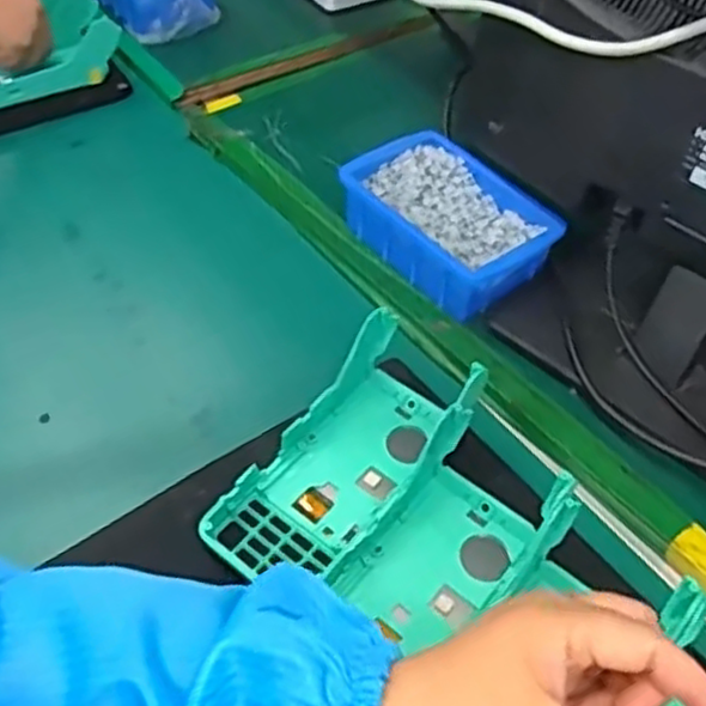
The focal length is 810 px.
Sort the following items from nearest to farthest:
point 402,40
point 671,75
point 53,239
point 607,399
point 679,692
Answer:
point 679,692 < point 671,75 < point 607,399 < point 53,239 < point 402,40

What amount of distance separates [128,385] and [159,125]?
0.291 meters

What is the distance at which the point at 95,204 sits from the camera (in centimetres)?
73.7

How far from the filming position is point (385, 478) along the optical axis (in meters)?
0.478

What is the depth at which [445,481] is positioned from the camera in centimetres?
48.0

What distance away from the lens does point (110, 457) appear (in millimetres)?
910

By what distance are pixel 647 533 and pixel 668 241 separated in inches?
6.86

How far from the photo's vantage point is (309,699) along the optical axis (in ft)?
1.057

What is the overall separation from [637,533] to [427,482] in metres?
0.121

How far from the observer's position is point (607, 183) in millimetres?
504

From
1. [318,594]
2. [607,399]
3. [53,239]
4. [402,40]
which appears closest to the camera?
[318,594]

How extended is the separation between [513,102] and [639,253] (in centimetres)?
13.3

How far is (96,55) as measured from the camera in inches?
29.45

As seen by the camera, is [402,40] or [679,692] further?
[402,40]

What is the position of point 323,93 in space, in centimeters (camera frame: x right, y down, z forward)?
(-2.8, -24.9, 76.4)

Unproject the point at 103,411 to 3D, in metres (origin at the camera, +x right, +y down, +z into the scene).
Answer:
(-0.264, 0.060, 0.887)

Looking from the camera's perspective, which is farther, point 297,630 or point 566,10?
point 566,10

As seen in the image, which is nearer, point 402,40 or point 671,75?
point 671,75

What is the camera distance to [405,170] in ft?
1.968

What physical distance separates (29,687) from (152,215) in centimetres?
49.3

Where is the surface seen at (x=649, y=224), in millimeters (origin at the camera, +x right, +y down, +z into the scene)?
(185, -80, 493)

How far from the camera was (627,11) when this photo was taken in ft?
1.490

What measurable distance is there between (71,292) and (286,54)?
31.8cm
